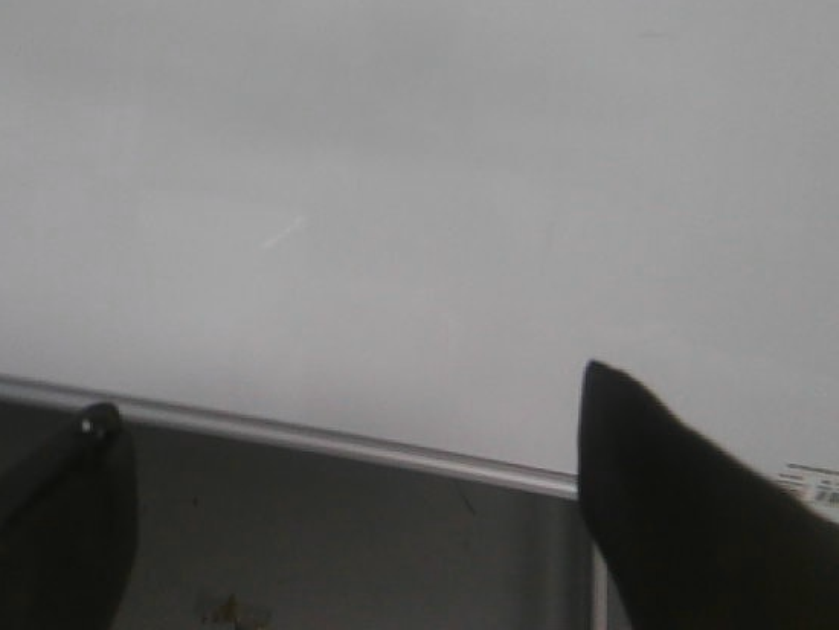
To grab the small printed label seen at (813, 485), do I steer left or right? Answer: right
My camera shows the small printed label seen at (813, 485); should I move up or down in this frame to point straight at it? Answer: down
